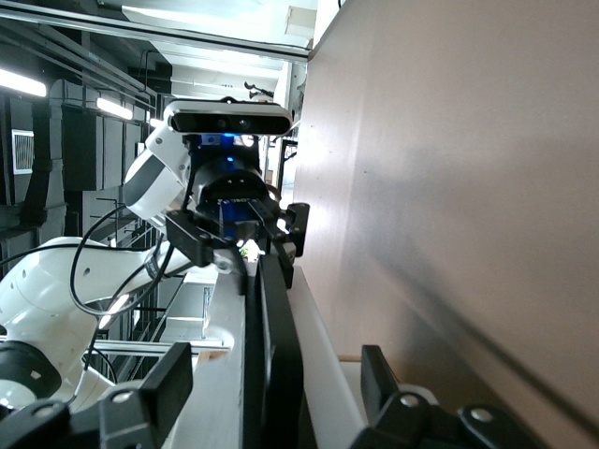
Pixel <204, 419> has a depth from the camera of 15.0 centimeters.
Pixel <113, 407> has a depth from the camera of 10.6 centimeters.
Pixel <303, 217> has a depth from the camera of 34.3 centimeters.
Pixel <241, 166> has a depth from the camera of 31.9 centimeters.
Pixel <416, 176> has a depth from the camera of 34.5 centimeters.
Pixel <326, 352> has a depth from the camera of 19.0 centimeters.
